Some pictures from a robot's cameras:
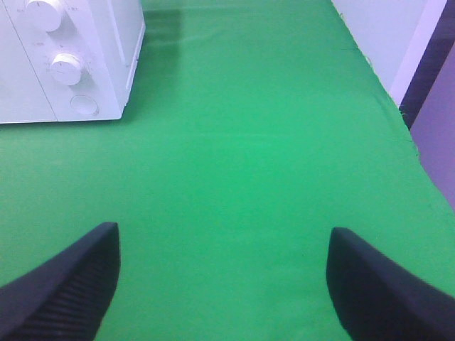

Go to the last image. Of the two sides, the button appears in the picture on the left.
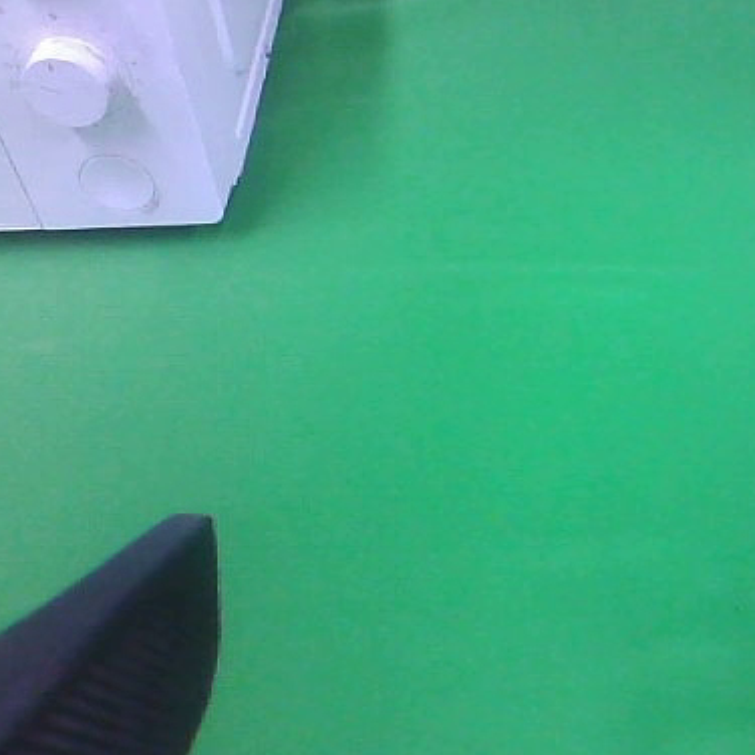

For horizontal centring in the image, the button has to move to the right.
